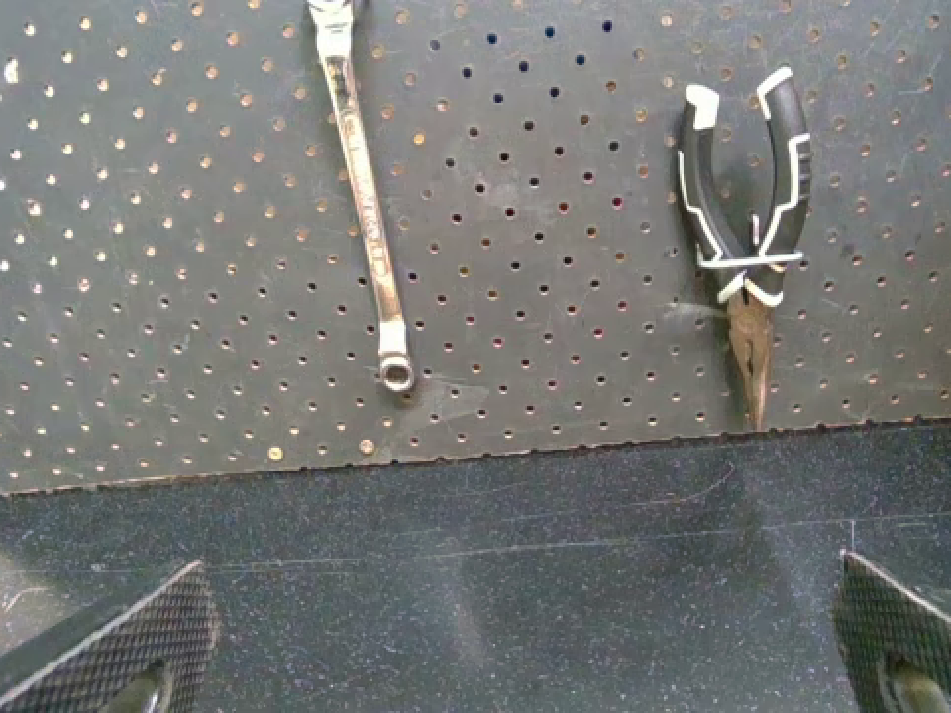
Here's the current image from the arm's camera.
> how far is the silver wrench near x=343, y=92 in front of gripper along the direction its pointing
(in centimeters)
23.0 cm
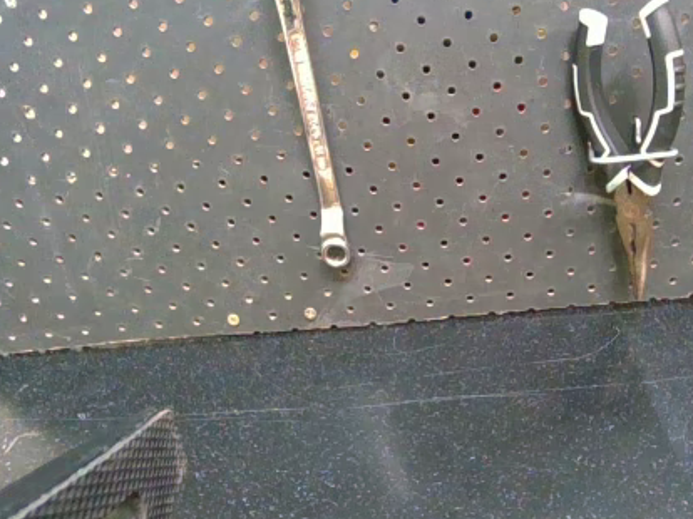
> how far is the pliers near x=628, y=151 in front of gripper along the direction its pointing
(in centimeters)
23.7 cm
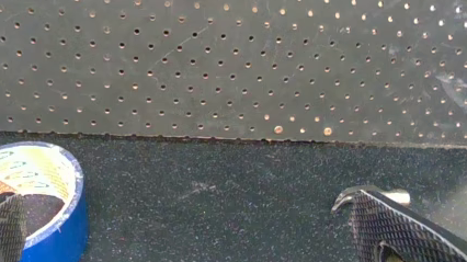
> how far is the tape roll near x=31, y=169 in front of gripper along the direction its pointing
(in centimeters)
13.1 cm
